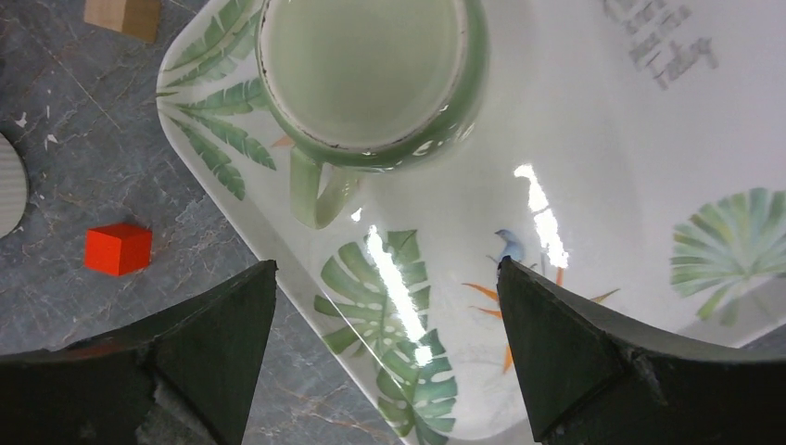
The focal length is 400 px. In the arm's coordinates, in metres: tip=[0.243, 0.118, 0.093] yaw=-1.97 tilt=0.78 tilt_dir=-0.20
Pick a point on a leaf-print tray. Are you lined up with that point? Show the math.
Leaf-print tray: at (610, 181)
Where the gripper would land, going straight down: (415, 235)
Error right in the image ≈ 0.101 m
Error up in the image ≈ 0.032 m
Image right, in the arm's axes = (cos(yaw), sin(yaw)) = (cos(-1.97), sin(-1.97)) = (-0.389, -0.921)
Image up, in the arm's axes = (-sin(yaw), cos(yaw)) = (0.921, -0.389)
Move = error right × image right + error up × image up = 0.101 × (-0.389, -0.921) + 0.032 × (0.921, -0.389) = (-0.010, -0.105) m
New position = tip + move = (0.243, 0.118) + (-0.010, -0.105) = (0.233, 0.013) m
Length of the move = √((-0.010)² + (-0.105)²) = 0.105 m
Lined up (within 0.02 m)? 0.105 ≥ 0.02, so no
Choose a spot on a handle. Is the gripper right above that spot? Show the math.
Handle: at (318, 208)
Where the gripper would land, going straight down: (415, 235)
Error right in the image ≈ -0.057 m
Error up in the image ≈ 0.015 m
Image right, in the arm's axes = (cos(yaw), sin(yaw)) = (cos(-1.97), sin(-1.97)) = (-0.389, -0.921)
Image up, in the arm's axes = (-sin(yaw), cos(yaw)) = (0.921, -0.389)
Move = error right × image right + error up × image up = -0.057 × (-0.389, -0.921) + 0.015 × (0.921, -0.389) = (0.036, 0.047) m
New position = tip + move = (0.243, 0.118) + (0.036, 0.047) = (0.279, 0.165) m
Length of the move = √(0.036² + 0.047²) = 0.059 m
Lined up (within 0.02 m)? 0.059 ≥ 0.02, so no
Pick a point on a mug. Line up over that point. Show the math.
Mug: at (374, 65)
Where the gripper would land, going straight down: (415, 235)
Error right in the image ≈ -0.001 m
Error up in the image ≈ 0.070 m
Image right, in the arm's axes = (cos(yaw), sin(yaw)) = (cos(-1.97), sin(-1.97)) = (-0.389, -0.921)
Image up, in the arm's axes = (-sin(yaw), cos(yaw)) = (0.921, -0.389)
Move = error right × image right + error up × image up = -0.001 × (-0.389, -0.921) + 0.070 × (0.921, -0.389) = (0.065, -0.026) m
New position = tip + move = (0.243, 0.118) + (0.065, -0.026) = (0.308, 0.092) m
Length of the move = √(0.065² + (-0.026)²) = 0.070 m
Lined up before moving (within 0.02 m)? 0.070 ≥ 0.02, so no
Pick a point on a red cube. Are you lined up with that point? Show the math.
Red cube: at (119, 243)
Where the gripper would land, going straight down: (415, 235)
Error right in the image ≈ -0.177 m
Error up in the image ≈ -0.006 m
Image right, in the arm's axes = (cos(yaw), sin(yaw)) = (cos(-1.97), sin(-1.97)) = (-0.389, -0.921)
Image up, in the arm's axes = (-sin(yaw), cos(yaw)) = (0.921, -0.389)
Move = error right × image right + error up × image up = -0.177 × (-0.389, -0.921) + (-0.006) × (0.921, -0.389) = (0.063, 0.165) m
New position = tip + move = (0.243, 0.118) + (0.063, 0.165) = (0.306, 0.283) m
Length of the move = √(0.063² + 0.165²) = 0.177 m
Lined up (within 0.02 m)? 0.177 ≥ 0.02, so no
